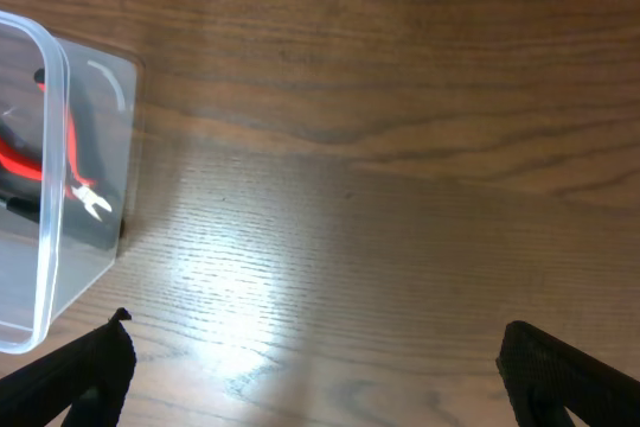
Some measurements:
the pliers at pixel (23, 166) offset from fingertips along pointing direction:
20cm
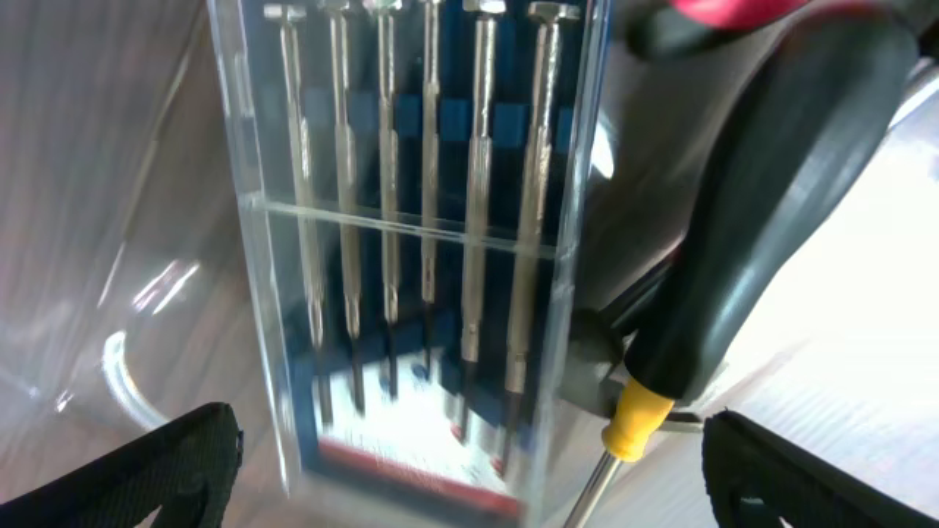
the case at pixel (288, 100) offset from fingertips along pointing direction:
4cm
